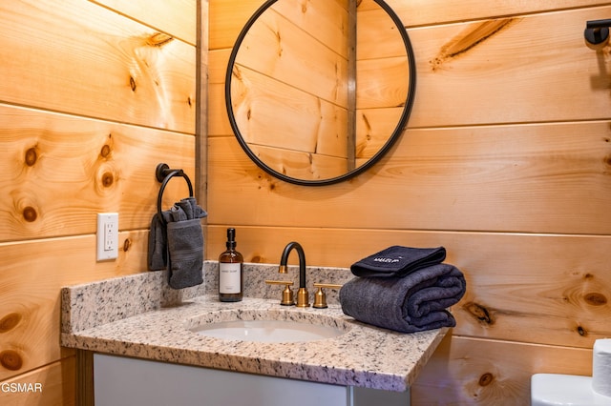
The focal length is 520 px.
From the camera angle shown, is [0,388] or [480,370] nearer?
[0,388]

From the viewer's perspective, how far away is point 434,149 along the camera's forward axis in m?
1.40

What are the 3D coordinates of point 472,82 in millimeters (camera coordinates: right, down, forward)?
(438, -317, 1364)

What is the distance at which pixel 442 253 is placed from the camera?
125 centimetres

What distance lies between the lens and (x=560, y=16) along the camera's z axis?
129 cm

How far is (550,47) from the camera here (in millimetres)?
1295

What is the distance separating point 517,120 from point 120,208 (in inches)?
41.0

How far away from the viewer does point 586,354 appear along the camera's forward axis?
1.25 m

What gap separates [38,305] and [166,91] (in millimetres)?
690

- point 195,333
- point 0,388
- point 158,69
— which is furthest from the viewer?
point 158,69

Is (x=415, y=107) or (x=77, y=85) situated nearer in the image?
(x=77, y=85)

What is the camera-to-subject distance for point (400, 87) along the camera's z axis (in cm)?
143

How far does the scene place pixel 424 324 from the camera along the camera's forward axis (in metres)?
1.19

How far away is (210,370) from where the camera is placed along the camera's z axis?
1040mm

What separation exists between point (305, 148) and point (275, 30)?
38 centimetres

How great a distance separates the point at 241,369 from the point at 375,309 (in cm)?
34

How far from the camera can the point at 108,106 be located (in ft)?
4.26

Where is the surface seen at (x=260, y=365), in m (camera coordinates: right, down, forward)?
(-0.09, 0.31, 0.98)

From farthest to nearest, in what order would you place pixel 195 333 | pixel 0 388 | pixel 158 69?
pixel 158 69 → pixel 195 333 → pixel 0 388

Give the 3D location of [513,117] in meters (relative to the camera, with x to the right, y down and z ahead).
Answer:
(0.53, -0.22, 1.32)

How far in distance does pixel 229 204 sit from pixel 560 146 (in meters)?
0.96

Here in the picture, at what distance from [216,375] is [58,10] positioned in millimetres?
870
